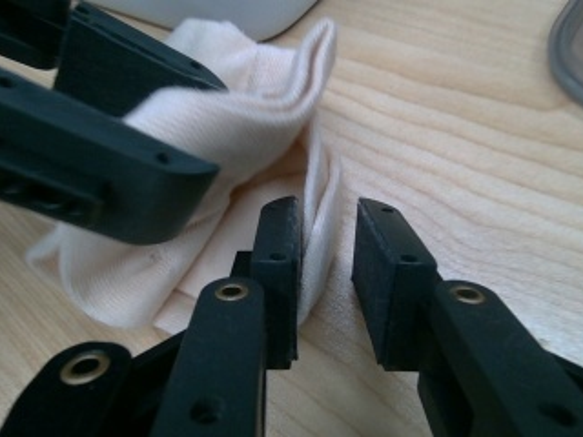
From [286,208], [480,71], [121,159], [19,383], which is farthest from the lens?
[480,71]

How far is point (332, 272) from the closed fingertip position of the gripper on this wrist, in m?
0.01

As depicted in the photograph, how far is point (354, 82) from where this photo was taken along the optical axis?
155 mm

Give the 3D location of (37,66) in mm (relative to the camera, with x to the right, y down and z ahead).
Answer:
(-61, -37, 95)

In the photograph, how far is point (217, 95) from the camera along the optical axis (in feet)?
0.27

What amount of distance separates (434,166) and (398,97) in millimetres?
35

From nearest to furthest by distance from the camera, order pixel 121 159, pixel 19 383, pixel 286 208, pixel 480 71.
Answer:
pixel 121 159
pixel 286 208
pixel 19 383
pixel 480 71

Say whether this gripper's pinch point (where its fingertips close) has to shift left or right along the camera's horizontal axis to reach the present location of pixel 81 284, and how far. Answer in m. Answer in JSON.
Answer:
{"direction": "left", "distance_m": 0.060}

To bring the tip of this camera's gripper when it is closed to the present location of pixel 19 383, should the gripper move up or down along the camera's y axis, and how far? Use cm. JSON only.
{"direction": "down", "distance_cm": 4.1}

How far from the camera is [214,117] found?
8.1cm

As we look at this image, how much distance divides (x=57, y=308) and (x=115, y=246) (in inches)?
1.97

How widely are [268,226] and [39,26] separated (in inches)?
2.95

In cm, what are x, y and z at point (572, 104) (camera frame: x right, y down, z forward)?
(9.7, -3.9, 13.4)

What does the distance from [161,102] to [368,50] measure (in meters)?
0.12

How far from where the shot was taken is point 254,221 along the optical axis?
116mm

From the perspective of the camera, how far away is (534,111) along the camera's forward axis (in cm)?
13.5

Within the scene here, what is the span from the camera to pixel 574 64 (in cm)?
13.9

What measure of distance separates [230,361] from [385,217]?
5.1 cm

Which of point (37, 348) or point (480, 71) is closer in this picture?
point (37, 348)

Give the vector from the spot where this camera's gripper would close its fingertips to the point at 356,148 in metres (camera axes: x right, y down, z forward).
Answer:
(0.013, -0.031, 0.026)

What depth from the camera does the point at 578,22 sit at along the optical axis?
0.15 meters

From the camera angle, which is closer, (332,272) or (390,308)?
(390,308)

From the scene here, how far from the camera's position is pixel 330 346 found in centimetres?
10.5

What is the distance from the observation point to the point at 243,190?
12.3 cm

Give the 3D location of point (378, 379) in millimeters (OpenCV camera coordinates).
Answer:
(22, 40, 99)

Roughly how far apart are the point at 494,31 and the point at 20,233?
198 millimetres

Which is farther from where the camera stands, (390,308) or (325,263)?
(325,263)
